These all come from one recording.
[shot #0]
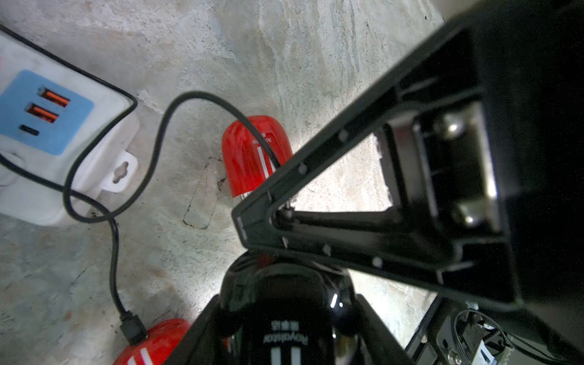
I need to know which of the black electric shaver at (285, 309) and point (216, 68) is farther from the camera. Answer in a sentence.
Of the black electric shaver at (285, 309) and point (216, 68), the camera is farther from point (216, 68).
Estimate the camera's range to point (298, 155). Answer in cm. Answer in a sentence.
From the viewpoint of this photo, point (298, 155) is 7.3 centimetres away.
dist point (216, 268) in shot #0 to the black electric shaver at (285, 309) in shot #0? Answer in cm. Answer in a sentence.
The segment joining point (216, 268) in shot #0 and the black electric shaver at (285, 309) in shot #0 has a length of 11.0 centimetres.
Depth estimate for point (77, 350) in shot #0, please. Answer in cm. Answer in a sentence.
The estimated depth of point (77, 350) in shot #0 from the camera is 12.5 centimetres.
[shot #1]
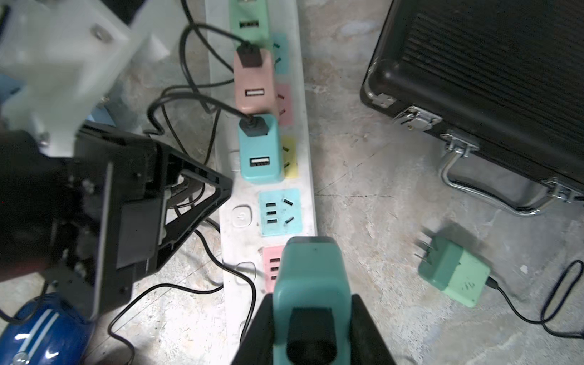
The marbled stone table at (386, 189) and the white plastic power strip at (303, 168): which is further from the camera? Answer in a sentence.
From the camera's viewpoint, the farther of the marbled stone table at (386, 189) and the white plastic power strip at (303, 168) is the marbled stone table.
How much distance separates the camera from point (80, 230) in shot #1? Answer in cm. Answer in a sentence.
Point (80, 230) in shot #1 appears at a camera distance of 9.9 centimetres.
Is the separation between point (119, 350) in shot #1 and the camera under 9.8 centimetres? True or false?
false
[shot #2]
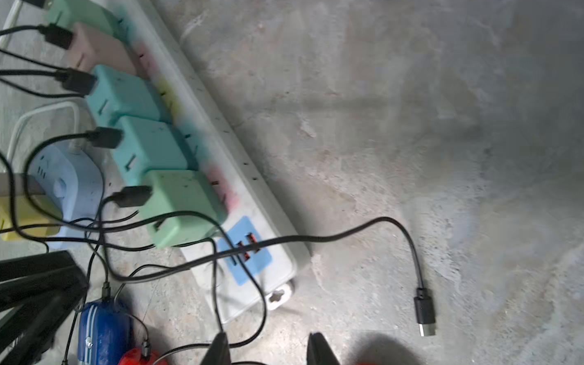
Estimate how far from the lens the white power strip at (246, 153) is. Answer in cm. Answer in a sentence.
The depth of the white power strip at (246, 153) is 21.8 centimetres.
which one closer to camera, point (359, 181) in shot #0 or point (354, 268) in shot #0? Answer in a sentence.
In the depth comparison of point (359, 181) in shot #0 and point (354, 268) in shot #0, the closer one is point (354, 268) in shot #0.
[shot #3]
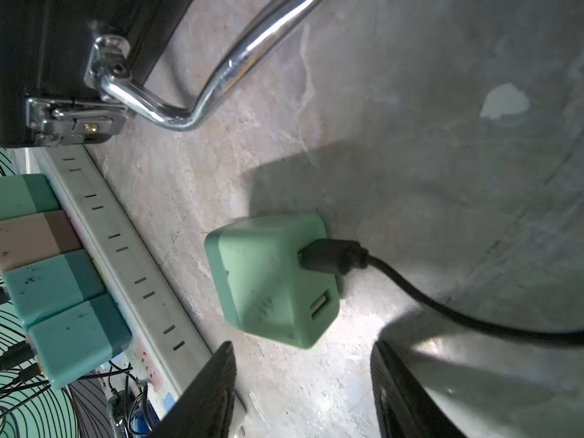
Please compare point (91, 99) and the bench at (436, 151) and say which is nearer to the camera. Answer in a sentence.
In the comparison between point (91, 99) and the bench at (436, 151), the closer to the camera is the bench at (436, 151).
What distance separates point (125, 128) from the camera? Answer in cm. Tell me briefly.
The camera sees point (125, 128) at a depth of 17.8 centimetres.
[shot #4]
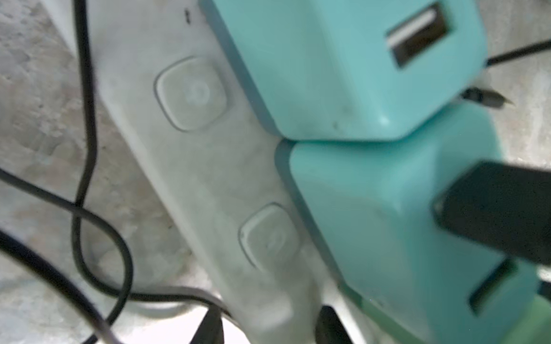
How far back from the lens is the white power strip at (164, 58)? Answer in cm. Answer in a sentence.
The white power strip at (164, 58) has a depth from the camera of 7.2 centimetres.
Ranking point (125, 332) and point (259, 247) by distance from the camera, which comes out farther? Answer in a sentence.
Of the pair point (125, 332) and point (259, 247), the one farther out is point (125, 332).
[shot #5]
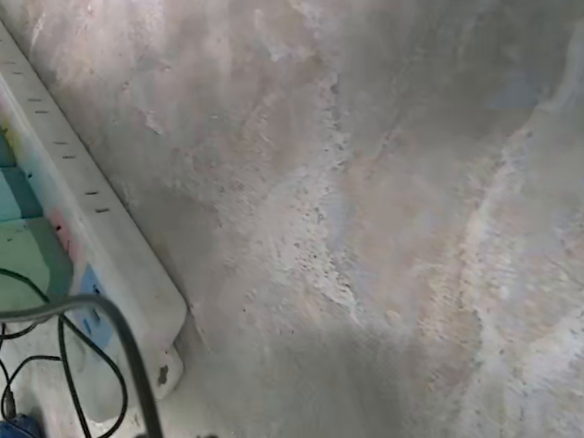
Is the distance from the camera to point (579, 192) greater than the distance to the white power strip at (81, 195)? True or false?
false
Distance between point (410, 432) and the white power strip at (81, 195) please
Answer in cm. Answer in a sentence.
A string stretched from point (410, 432) to the white power strip at (81, 195) would measure 17.7 centimetres.
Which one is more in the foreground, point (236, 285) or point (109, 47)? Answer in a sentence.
Looking at point (236, 285) and point (109, 47), the camera sits closer to point (236, 285).
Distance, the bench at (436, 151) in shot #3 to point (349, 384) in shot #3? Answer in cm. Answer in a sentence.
The direct distance between the bench at (436, 151) in shot #3 and point (349, 384) in shot #3 works out to 9.8 centimetres.
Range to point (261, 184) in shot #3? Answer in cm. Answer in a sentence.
Point (261, 184) in shot #3 lies at roughly 11.2 centimetres from the camera.
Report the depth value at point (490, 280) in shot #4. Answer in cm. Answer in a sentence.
In camera coordinates, point (490, 280) in shot #4 has a depth of 6.4 centimetres.
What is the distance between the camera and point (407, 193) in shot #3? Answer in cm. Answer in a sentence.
Measured from the camera, point (407, 193) in shot #3 is 7.6 centimetres away.
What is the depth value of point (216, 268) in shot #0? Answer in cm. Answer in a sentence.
Seen from the camera, point (216, 268) in shot #0 lies at a depth of 16.1 centimetres.
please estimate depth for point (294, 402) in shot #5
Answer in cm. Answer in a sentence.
The distance from the camera to point (294, 402) in shot #5 is 21.0 centimetres.
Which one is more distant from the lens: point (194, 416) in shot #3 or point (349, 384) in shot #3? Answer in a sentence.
Given point (194, 416) in shot #3 and point (349, 384) in shot #3, the farther one from the lens is point (349, 384) in shot #3.
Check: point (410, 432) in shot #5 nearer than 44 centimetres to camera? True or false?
true
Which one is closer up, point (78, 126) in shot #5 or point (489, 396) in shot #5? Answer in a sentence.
Looking at point (78, 126) in shot #5 and point (489, 396) in shot #5, the camera sits closer to point (489, 396) in shot #5.
